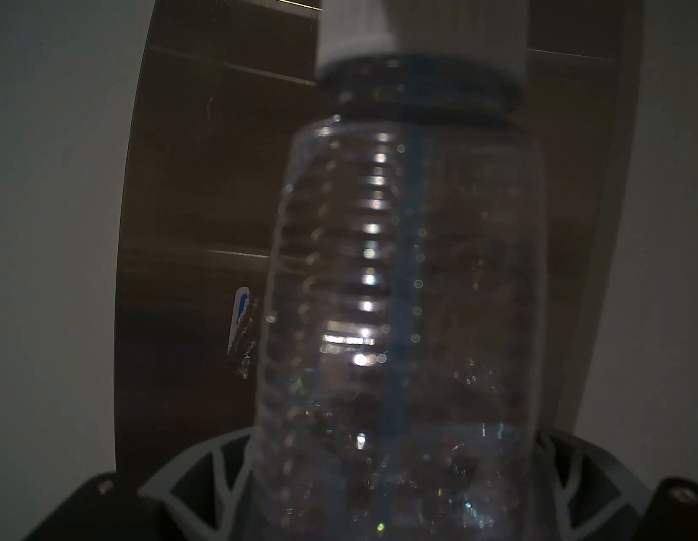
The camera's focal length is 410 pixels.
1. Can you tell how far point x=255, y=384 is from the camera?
26.2 cm.
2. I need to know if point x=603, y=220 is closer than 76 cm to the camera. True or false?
True.
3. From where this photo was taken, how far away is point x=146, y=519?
6.3 cm.
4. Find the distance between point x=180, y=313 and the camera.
25.9 cm.
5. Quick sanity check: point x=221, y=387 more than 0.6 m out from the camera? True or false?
False.
